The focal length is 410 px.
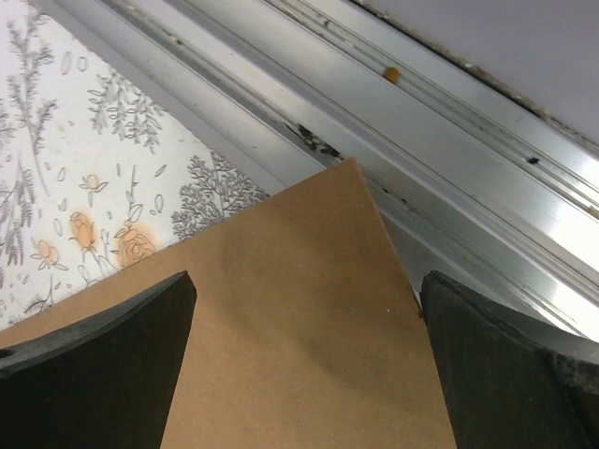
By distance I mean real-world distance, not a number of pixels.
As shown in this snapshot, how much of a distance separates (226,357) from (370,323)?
0.240ft

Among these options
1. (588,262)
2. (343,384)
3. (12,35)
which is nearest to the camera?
(588,262)

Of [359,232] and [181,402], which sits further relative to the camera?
[181,402]

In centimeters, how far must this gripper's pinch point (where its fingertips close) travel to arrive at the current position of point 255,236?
3.0

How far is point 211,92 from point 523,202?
0.132 meters

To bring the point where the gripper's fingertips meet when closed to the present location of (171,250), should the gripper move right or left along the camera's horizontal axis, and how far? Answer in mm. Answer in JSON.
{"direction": "left", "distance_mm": 61}

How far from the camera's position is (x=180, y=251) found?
0.610 feet

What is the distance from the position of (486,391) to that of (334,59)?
0.411ft

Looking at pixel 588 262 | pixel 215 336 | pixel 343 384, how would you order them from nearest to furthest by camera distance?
pixel 588 262 < pixel 343 384 < pixel 215 336

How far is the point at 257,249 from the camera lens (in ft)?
0.545

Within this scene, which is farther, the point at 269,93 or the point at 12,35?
the point at 12,35

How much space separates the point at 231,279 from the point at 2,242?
17.3cm

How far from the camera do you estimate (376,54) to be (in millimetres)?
152

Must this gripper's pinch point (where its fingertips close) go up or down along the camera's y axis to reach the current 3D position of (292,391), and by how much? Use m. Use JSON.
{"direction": "down", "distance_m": 0.052}

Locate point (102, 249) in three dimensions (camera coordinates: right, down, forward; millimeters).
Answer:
(-102, 13, 212)

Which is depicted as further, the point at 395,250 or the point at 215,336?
the point at 215,336

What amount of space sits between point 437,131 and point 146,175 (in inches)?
5.02

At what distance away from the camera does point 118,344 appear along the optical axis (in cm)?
9.1

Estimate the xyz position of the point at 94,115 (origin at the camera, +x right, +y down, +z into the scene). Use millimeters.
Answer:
(-97, -52, 194)

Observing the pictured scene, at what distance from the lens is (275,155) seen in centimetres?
16.7

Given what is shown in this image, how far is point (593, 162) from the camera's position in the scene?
128 mm

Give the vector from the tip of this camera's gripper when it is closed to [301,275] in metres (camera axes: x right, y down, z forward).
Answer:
(-0.001, 0.000, 0.010)

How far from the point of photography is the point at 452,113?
14.5 centimetres

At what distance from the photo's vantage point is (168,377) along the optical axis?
0.400 feet

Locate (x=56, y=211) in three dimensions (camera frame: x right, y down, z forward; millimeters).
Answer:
(-132, -7, 221)

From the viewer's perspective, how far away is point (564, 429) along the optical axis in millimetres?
63
